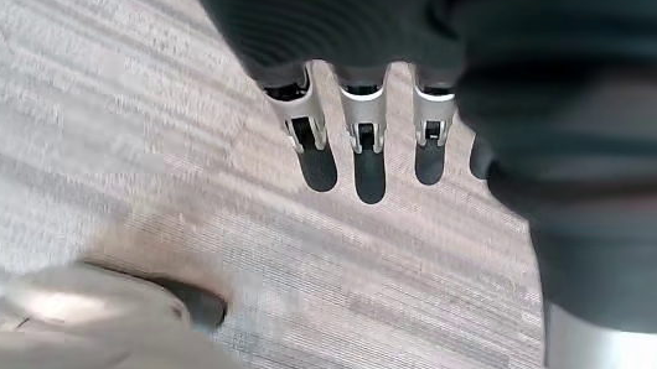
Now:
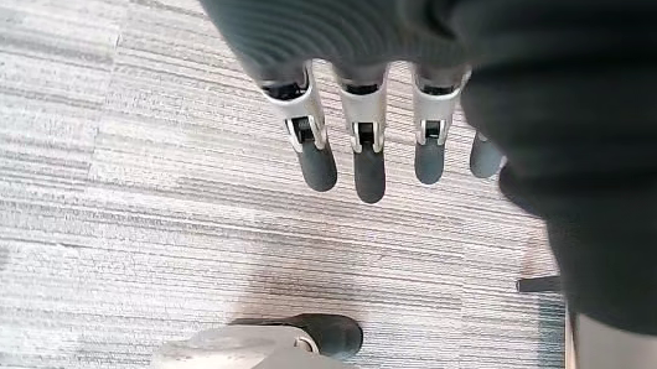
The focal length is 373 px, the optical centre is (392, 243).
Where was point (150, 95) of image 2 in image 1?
hidden
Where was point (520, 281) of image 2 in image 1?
hidden
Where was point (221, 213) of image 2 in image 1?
[328, 226]
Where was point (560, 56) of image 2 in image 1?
on the gripper
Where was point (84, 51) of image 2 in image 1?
hidden
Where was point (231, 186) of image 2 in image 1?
[343, 204]
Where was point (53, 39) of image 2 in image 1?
hidden
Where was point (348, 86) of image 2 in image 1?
on the gripper
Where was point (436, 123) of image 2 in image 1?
on the gripper
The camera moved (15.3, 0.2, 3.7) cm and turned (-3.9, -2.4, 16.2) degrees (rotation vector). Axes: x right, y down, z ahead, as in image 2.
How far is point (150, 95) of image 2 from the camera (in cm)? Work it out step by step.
Same point in image 1: hidden, so can't triangulate
Depth by eye ≈ 49.9 cm
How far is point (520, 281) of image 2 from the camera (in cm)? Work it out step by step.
Same point in image 1: hidden, so can't triangulate
Depth by eye ≈ 60.9 cm
